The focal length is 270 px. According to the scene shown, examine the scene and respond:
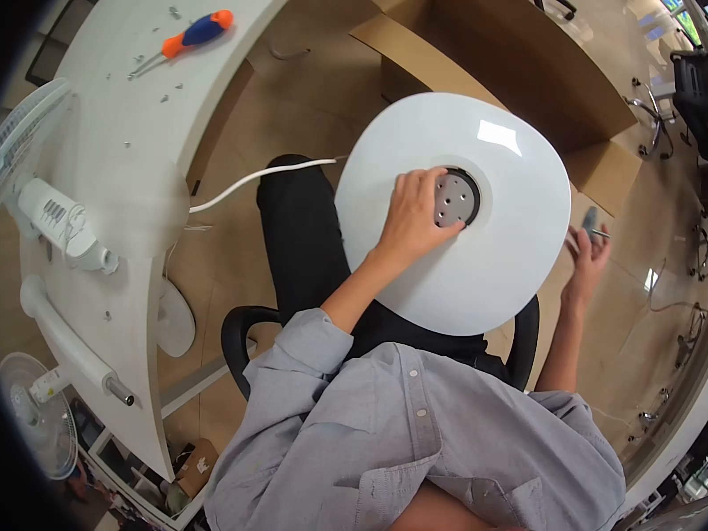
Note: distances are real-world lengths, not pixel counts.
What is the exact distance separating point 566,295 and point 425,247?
0.827 feet

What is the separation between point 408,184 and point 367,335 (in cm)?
27.9

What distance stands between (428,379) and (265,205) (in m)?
0.368

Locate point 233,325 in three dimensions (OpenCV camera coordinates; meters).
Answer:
(-0.238, 0.118, 0.491)

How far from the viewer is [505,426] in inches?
9.21

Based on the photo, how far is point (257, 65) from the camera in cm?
85.2

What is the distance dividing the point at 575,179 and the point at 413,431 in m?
0.593

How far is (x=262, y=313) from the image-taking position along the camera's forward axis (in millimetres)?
525

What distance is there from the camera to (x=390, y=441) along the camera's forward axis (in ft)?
0.773

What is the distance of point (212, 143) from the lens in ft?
3.113

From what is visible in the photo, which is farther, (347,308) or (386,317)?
(386,317)

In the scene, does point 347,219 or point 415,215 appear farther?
point 347,219

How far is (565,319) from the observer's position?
0.330 metres

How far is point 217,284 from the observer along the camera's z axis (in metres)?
1.061

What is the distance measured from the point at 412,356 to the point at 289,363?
0.175 meters

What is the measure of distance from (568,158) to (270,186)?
0.655 metres

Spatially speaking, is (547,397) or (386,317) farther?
(386,317)

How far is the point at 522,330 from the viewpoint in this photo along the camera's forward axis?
419 mm

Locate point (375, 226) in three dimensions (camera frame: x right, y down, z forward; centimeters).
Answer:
(3.6, -6.6, 45.6)

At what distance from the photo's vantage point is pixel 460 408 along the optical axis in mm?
280

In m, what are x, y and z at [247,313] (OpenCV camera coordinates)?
(-0.211, 0.096, 0.504)
